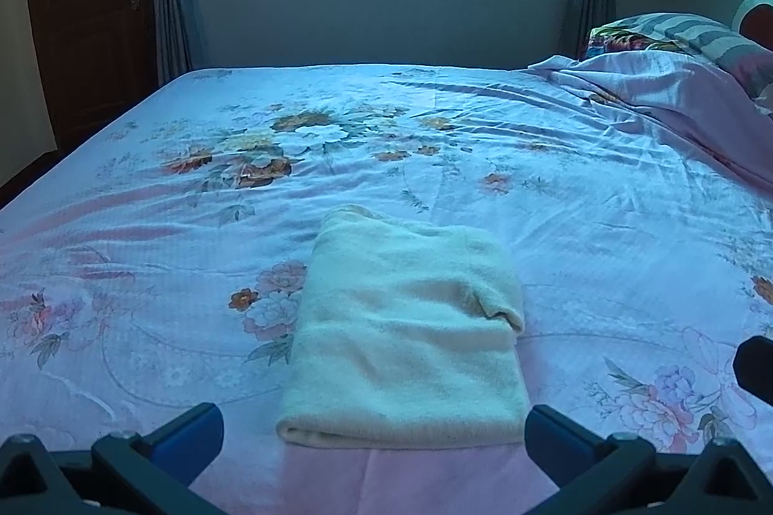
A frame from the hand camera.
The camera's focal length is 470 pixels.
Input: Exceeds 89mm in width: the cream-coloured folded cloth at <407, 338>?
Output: Yes
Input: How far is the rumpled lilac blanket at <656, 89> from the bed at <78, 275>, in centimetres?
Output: About 115.6cm apart.
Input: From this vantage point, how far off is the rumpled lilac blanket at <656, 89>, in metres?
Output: 0.835m.
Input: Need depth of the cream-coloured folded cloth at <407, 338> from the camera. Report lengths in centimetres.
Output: The camera is 35.6cm from the cream-coloured folded cloth at <407, 338>.
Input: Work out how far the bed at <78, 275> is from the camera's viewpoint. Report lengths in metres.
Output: It's 0.490m away.
